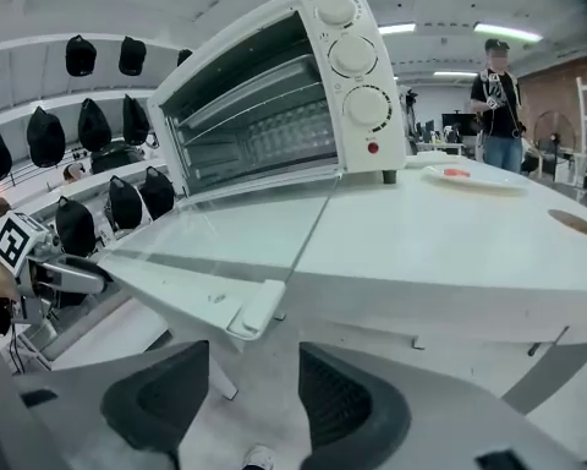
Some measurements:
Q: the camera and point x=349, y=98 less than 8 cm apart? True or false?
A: False
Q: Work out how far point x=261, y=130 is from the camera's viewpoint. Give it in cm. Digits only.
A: 47.2
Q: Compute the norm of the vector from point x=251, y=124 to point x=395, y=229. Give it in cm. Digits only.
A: 48.9
